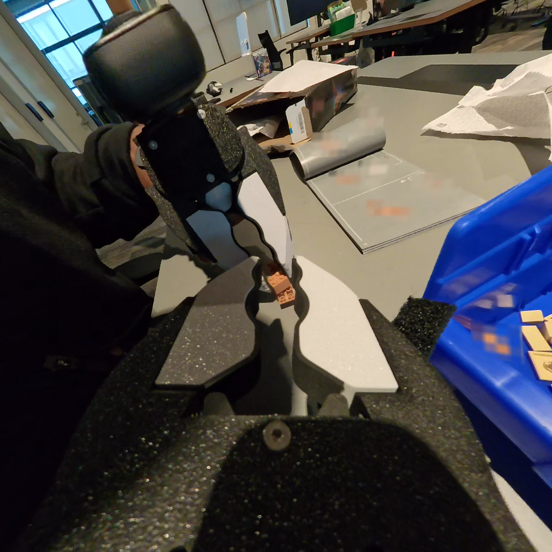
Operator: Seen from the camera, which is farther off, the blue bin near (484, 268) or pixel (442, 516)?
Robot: the blue bin near (484, 268)
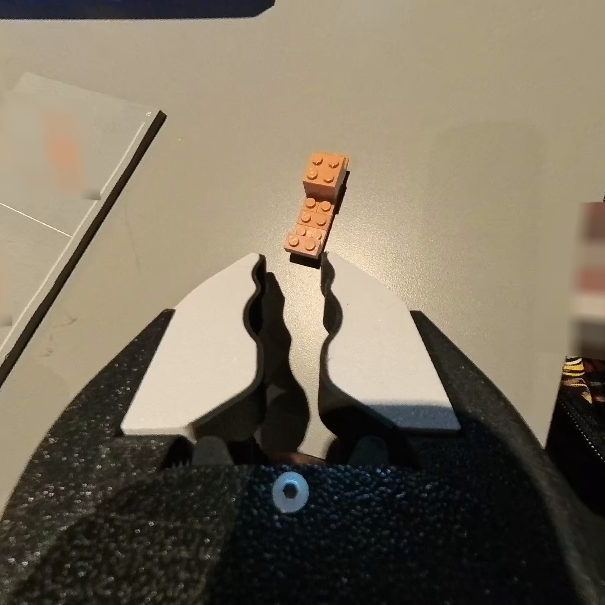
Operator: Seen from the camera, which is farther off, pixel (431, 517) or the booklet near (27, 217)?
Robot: the booklet near (27, 217)
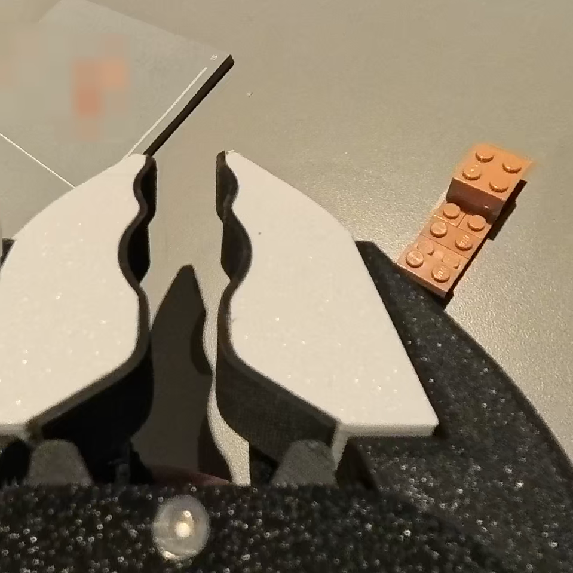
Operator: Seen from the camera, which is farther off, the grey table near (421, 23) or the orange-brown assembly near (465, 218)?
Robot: the grey table
